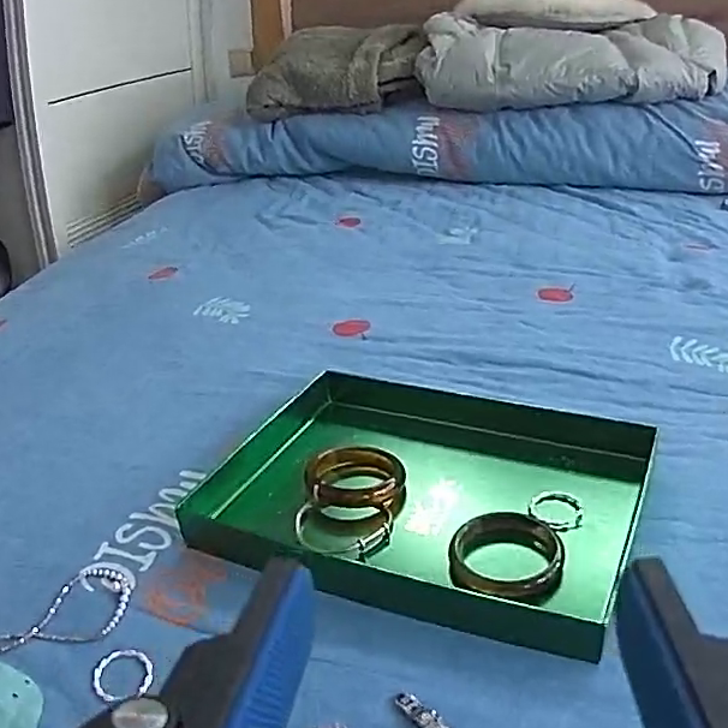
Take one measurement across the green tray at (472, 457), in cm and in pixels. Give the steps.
Real size ≈ 30.3 cm
Edges: (234, 453), (628, 546)
Size in the image = √((628 − 234)² + (546 − 453)²) = 405 px
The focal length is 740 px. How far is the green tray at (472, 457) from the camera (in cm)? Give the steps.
Distance from the camera = focal length × real size / size in the image = 740 × 30.3 / 405 = 55.4 cm
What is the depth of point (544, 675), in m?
0.40
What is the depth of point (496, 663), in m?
0.40
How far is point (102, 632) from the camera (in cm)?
41.6
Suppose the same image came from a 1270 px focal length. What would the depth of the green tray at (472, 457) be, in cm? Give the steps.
Distance from the camera = focal length × real size / size in the image = 1270 × 30.3 / 405 = 95.0 cm
